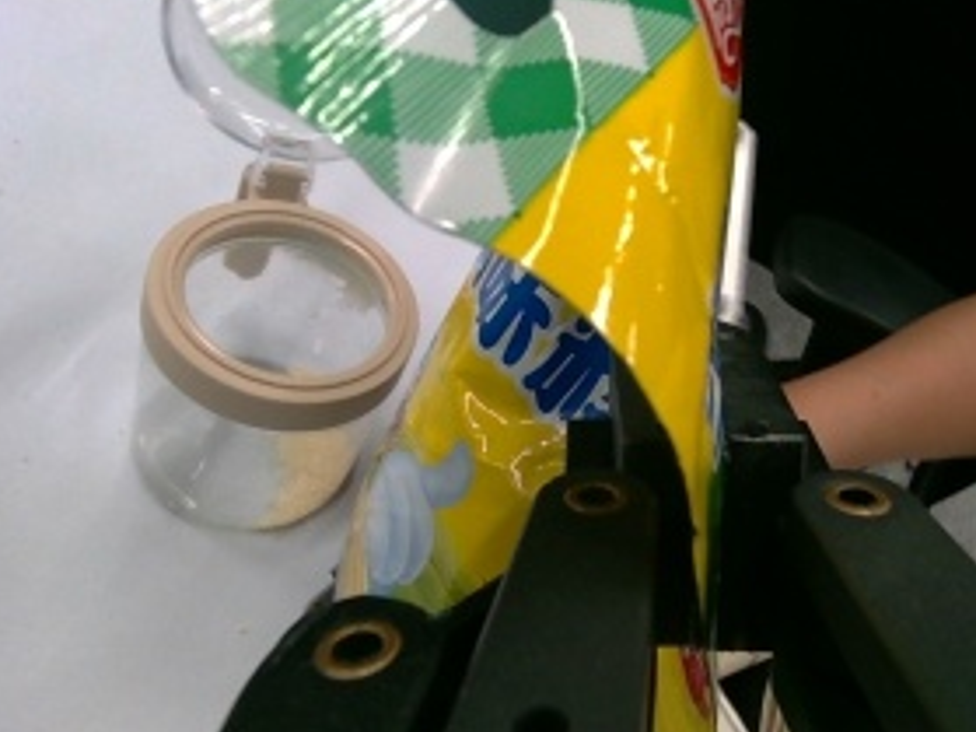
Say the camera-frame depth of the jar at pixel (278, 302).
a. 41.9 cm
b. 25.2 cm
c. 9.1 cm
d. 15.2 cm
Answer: b
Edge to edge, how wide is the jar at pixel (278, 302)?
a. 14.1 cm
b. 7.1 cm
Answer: b
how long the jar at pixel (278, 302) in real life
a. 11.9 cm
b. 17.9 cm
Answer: a
